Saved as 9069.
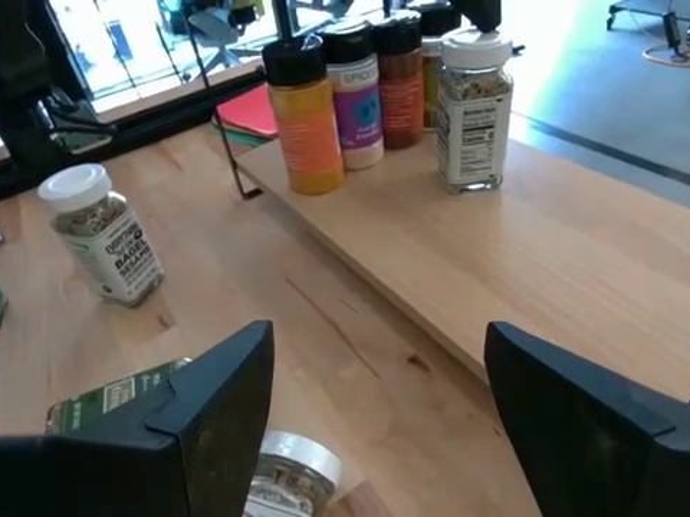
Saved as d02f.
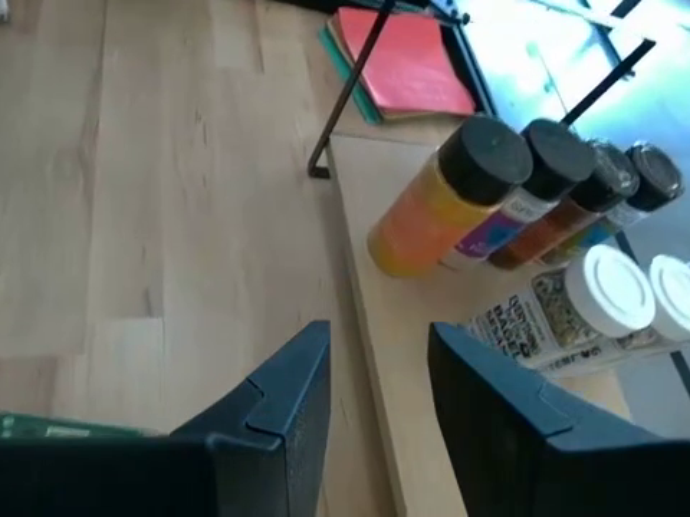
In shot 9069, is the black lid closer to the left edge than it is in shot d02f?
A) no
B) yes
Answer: B) yes
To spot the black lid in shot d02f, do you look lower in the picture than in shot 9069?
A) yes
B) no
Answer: A) yes
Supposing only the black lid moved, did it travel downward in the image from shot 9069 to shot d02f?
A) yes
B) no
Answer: A) yes
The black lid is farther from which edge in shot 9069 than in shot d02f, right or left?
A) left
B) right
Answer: B) right
